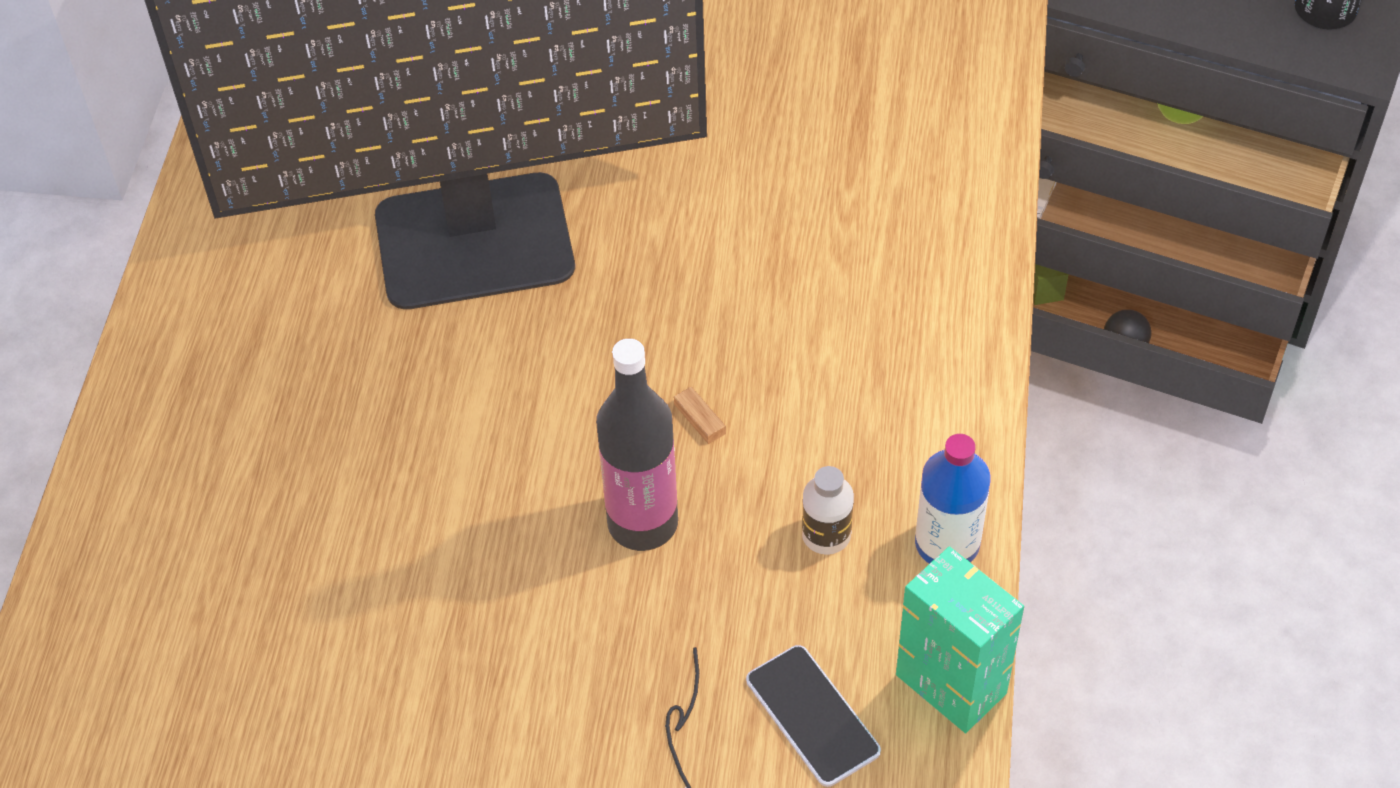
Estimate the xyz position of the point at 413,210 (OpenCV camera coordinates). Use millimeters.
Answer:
(-338, -217, 2525)

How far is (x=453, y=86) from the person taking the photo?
2291 millimetres

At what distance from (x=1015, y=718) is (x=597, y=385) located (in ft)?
2.73

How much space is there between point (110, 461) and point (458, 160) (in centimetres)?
50.4

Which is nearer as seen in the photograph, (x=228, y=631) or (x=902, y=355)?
(x=228, y=631)

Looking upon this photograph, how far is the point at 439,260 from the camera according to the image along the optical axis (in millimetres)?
2480

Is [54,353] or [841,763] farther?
[54,353]

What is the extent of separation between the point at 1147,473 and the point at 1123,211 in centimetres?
37.6

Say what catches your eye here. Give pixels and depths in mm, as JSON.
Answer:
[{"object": "block", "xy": [699, 415], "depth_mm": 2335}]

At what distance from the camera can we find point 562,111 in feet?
7.73

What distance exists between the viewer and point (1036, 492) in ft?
10.01

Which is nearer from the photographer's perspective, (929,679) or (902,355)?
(929,679)

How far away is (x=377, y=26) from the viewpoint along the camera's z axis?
220.0cm

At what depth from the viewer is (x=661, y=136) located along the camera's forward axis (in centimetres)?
241.9

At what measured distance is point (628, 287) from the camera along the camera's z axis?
96.96 inches

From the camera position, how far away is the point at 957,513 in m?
2.15

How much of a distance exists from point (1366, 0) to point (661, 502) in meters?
1.31

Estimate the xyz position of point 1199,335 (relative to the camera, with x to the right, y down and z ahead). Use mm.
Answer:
(713, -83, 3054)
